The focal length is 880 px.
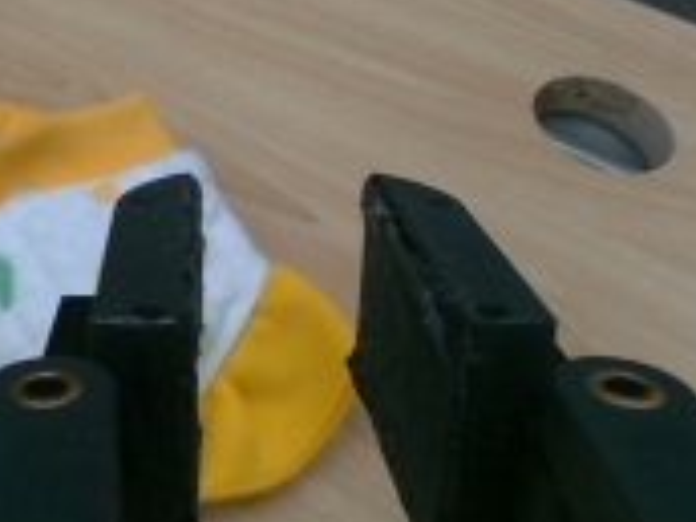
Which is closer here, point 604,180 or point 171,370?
point 171,370

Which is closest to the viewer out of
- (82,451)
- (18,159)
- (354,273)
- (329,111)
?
(82,451)

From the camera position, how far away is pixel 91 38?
301 mm

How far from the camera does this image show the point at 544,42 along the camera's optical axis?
0.351 meters

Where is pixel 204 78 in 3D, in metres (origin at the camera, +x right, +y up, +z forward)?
(-0.050, 0.063, 0.299)

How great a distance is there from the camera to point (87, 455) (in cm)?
6.0

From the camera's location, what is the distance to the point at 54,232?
8.08 inches

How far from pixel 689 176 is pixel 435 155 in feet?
0.287

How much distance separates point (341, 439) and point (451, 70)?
0.517ft

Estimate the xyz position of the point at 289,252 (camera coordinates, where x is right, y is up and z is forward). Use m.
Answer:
(-0.018, 0.003, 0.259)

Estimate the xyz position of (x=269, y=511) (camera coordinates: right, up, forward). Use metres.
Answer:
(-0.019, -0.058, 0.210)

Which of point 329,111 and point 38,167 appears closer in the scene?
point 38,167

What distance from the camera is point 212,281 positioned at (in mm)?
219

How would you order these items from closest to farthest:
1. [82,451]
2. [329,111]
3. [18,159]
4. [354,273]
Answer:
[82,451], [18,159], [354,273], [329,111]

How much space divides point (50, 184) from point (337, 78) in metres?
0.128

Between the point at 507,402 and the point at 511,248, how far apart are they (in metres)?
0.206

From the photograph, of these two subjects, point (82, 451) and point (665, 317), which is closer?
point (82, 451)

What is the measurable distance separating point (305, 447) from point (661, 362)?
0.359 ft

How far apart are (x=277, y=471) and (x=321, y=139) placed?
12.3 centimetres

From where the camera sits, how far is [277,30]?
1.060 feet

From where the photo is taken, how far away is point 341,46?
1.065ft

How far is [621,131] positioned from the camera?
326 mm

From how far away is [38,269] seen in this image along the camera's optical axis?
20.0 centimetres
